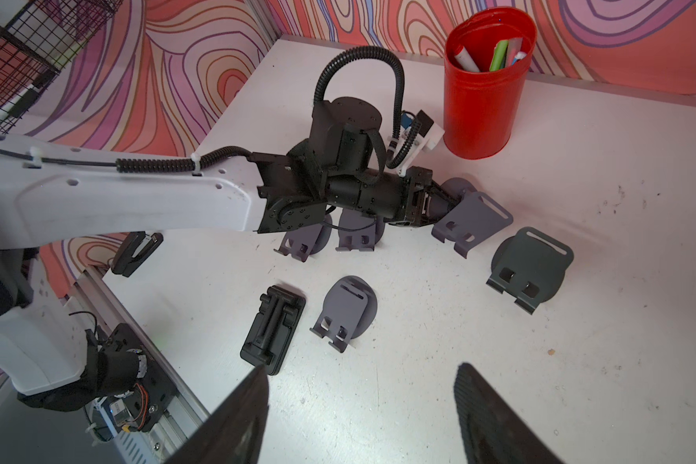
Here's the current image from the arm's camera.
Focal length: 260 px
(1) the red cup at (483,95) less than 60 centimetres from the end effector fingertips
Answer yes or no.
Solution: Yes.
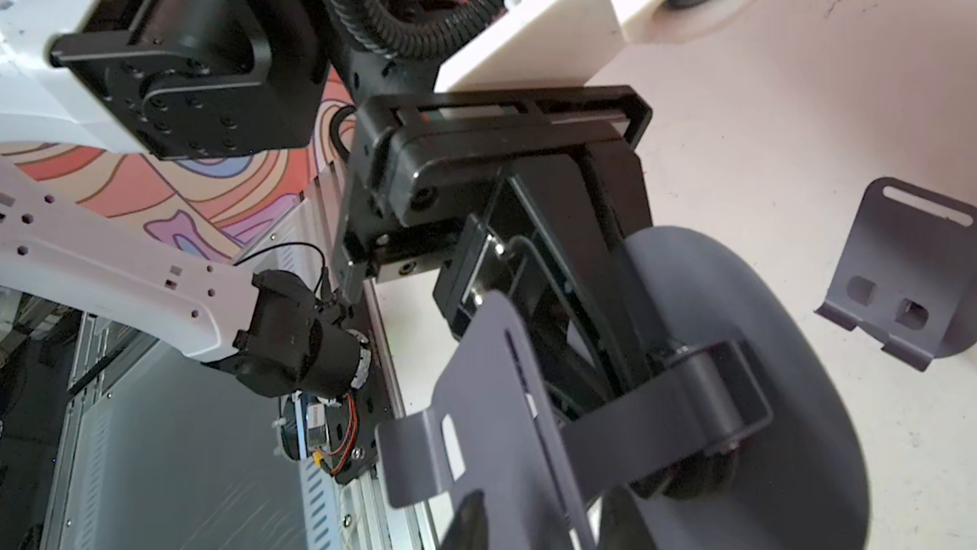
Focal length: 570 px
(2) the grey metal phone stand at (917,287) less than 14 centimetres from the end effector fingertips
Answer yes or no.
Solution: No.
